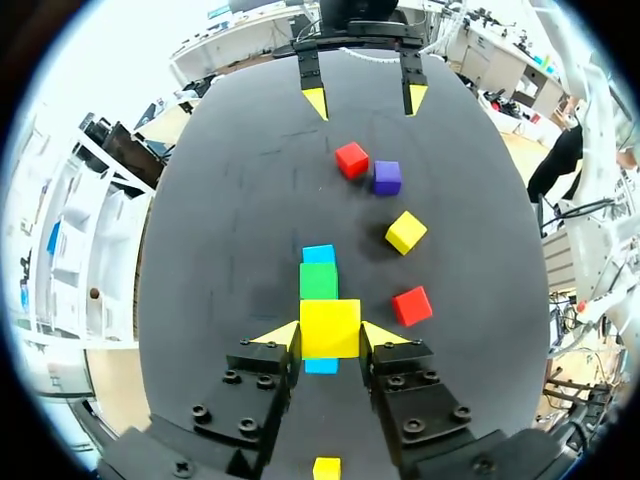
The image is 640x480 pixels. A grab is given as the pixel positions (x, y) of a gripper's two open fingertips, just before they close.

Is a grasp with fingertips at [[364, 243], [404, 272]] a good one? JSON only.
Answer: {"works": false, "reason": "misses"}

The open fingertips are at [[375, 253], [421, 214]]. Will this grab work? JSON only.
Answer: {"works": true}

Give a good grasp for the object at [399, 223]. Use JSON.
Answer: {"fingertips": [[376, 215], [431, 255]]}

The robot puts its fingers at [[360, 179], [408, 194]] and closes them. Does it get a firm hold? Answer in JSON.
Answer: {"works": true}

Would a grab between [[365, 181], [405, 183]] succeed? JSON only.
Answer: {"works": true}

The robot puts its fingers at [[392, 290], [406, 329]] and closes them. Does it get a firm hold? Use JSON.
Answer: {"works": true}

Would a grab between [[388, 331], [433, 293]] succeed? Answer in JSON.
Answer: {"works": true}

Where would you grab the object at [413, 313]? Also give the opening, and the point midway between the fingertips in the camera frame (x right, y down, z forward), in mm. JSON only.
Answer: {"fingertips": [[386, 316], [429, 296]], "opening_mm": 52, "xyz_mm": [83, 65, 205]}

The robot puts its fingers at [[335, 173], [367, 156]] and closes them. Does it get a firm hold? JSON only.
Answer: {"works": true}

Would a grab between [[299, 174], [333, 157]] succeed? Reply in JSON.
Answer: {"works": false, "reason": "finger_hits_object"}

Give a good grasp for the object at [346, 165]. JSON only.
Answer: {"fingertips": [[333, 174], [370, 157]]}

